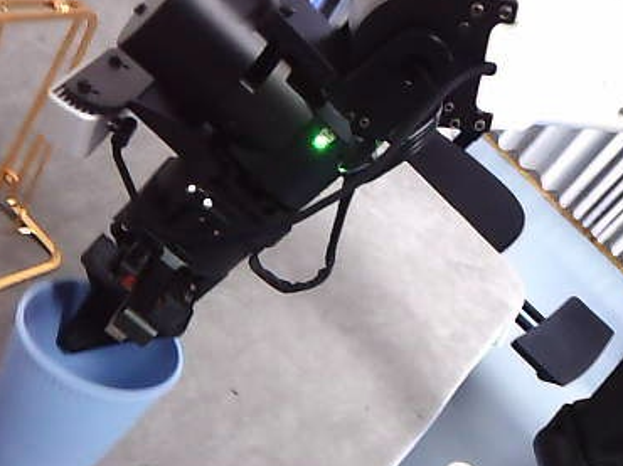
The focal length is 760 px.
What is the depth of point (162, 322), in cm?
37.6
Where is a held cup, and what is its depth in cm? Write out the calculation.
Location: (56, 419)
Opposite edges: (2, 362), (122, 437)
Apparent size = √((122 − 2)² + (437 − 362)²) = 142 px
Actual size ≈ 6.7 cm
Distance = focal length × actual size / apparent size = 760 × 6.7 / 142 = 35.9 cm
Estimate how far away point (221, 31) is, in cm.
30.3
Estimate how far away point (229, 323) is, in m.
0.61
